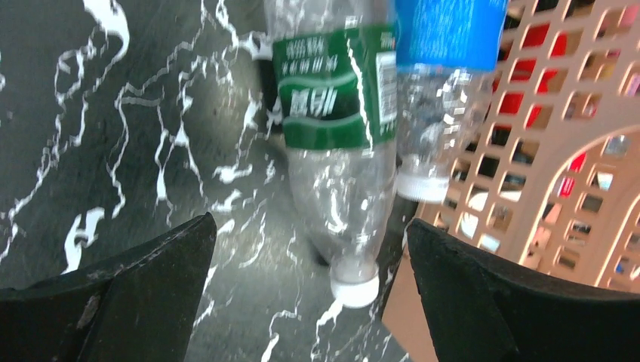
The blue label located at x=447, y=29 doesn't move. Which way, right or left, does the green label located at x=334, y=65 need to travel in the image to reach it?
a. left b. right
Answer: b
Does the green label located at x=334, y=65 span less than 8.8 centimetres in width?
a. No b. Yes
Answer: b
